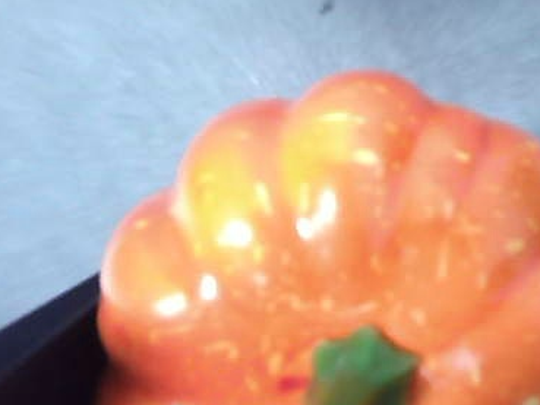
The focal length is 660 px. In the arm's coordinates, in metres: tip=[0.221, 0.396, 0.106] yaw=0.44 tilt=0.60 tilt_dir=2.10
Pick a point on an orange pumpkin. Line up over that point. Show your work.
Orange pumpkin: pixel (327, 214)
Where the gripper would land: (375, 269)
Gap right in the image: about -0.003 m
Gap up in the image: about 0.007 m
Image right, in the arm's axes = (cos(yaw), sin(yaw)) = (cos(0.44), sin(0.44)) = (0.905, 0.426)
Image up, in the arm's axes = (-sin(yaw), cos(yaw)) = (-0.426, 0.905)
Move = gap right * image right + gap up * image up = -0.003 * (0.905, 0.426) + 0.007 * (-0.426, 0.905) = (-0.006, 0.005) m
Goal = tip + move = (0.221, 0.396) + (-0.006, 0.005) = (0.215, 0.401) m
Length of the move = sqrt((-0.006)^2 + 0.005^2) = 0.008 m
Lined up before the move (within 0.02 m)? 0.008 < 0.02, so yes
